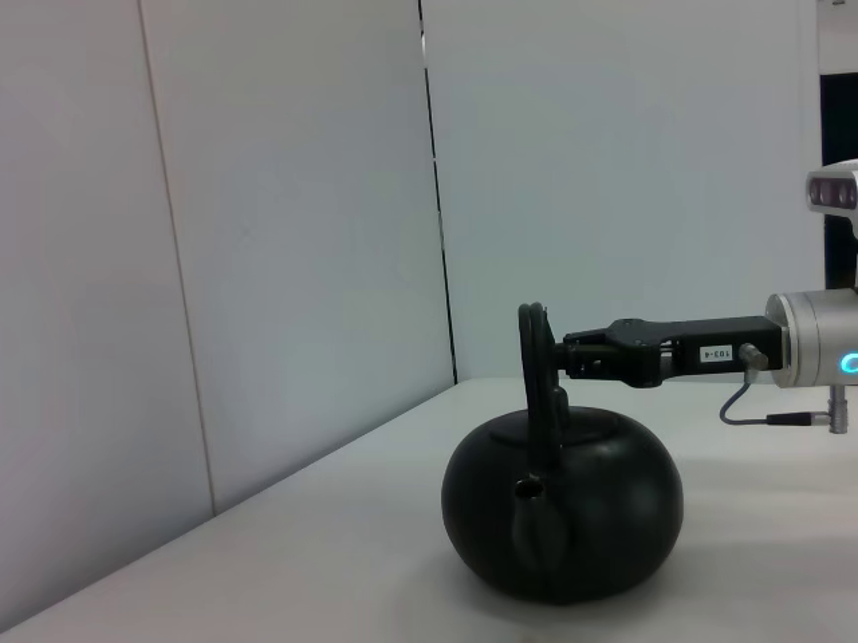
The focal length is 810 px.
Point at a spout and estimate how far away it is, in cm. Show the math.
Pixel: (540, 532)
Opposite edges: (540, 478), (540, 572)
Size in the image = 572 - 478 = 94 px
Real size: about 4.4 cm
Distance from the camera = focal length * real size / size in the image = 810 * 4.4 / 94 = 37.9 cm
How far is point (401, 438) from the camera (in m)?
0.78
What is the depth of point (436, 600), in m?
0.46
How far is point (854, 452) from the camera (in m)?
0.61
